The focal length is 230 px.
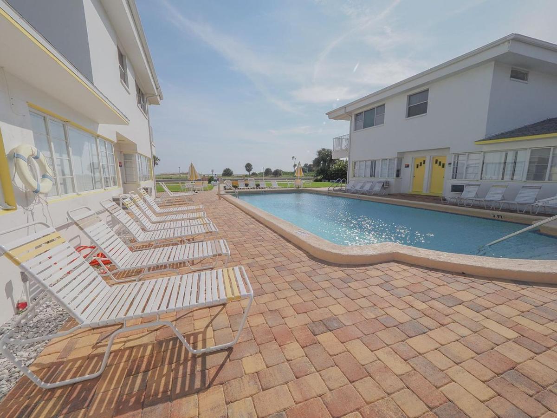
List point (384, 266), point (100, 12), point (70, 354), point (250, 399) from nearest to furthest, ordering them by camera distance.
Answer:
point (250, 399), point (70, 354), point (384, 266), point (100, 12)

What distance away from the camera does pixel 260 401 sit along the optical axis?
1.59m

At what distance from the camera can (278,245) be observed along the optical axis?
470 cm

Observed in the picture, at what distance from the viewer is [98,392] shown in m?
1.67

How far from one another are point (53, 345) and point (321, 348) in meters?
2.49

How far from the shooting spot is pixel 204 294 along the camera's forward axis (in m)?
2.01

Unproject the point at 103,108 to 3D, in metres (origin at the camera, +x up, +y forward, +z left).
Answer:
(2.24, 5.10, 3.90)

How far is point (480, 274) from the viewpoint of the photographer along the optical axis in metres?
3.37

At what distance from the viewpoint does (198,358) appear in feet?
6.48

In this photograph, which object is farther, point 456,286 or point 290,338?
point 456,286

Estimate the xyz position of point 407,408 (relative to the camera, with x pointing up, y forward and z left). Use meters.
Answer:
(-1.34, 1.53, -0.87)

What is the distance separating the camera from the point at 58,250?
202 centimetres

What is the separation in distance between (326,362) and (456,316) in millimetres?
1610

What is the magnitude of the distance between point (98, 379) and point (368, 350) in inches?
86.8

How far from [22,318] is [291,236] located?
12.9 ft

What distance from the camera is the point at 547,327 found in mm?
2285

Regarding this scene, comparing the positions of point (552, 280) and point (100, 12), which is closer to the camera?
point (552, 280)

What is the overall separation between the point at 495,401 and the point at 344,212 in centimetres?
958

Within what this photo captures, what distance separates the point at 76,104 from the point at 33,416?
5.50 m

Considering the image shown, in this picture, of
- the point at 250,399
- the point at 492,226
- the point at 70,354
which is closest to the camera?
the point at 250,399

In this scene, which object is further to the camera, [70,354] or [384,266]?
[384,266]

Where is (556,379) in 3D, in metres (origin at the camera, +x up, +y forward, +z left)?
(-1.29, 1.73, -2.11)

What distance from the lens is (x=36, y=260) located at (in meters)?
1.74
